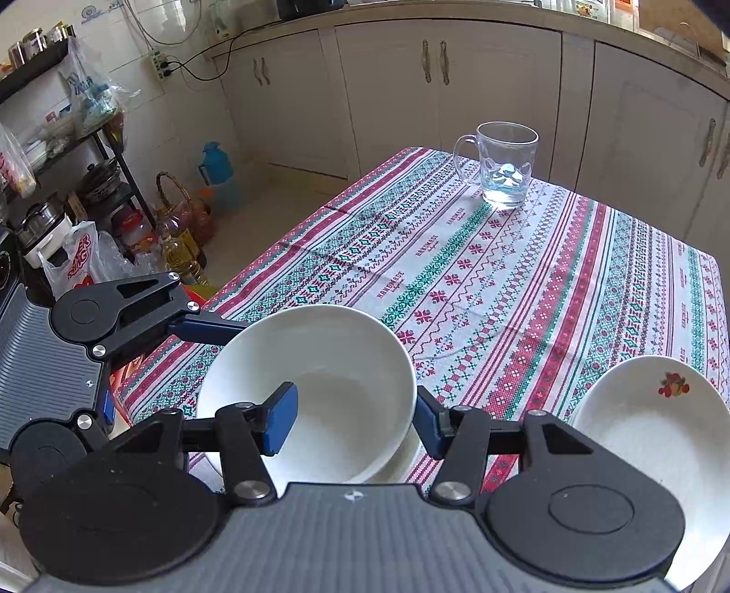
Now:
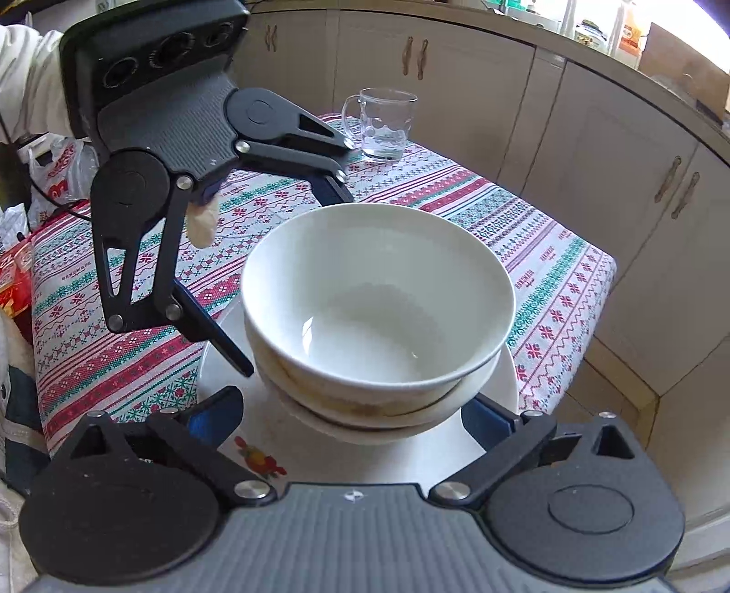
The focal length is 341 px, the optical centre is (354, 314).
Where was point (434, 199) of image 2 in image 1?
[585, 246]
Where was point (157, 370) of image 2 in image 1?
hidden
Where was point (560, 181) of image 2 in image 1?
[612, 164]
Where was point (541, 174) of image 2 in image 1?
[593, 161]
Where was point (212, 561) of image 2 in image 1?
on the gripper
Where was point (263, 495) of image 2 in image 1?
on the gripper
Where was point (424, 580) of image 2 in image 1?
on the gripper
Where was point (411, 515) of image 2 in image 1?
on the gripper
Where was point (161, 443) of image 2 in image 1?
on the gripper
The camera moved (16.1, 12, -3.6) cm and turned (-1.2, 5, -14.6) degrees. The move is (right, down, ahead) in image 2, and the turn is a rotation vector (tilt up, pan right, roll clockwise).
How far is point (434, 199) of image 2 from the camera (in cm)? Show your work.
Same point in image 1: (585, 246)
Lens distortion: too large to triangulate
Depth ≈ 39.0 cm
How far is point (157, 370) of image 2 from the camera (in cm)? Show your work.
Same point in image 1: hidden, so can't triangulate
Depth ≈ 21.6 cm
